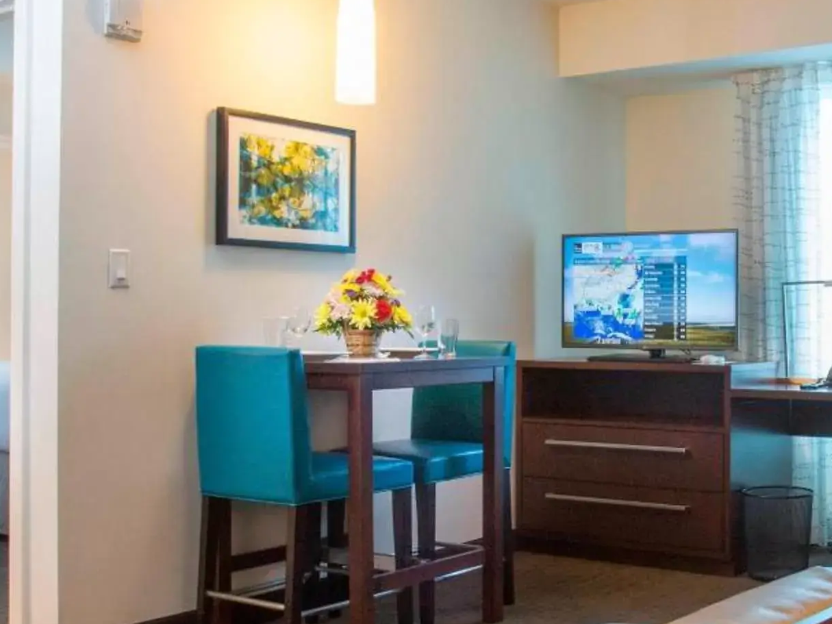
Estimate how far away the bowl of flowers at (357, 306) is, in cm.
375.4
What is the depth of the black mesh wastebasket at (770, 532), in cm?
491.0
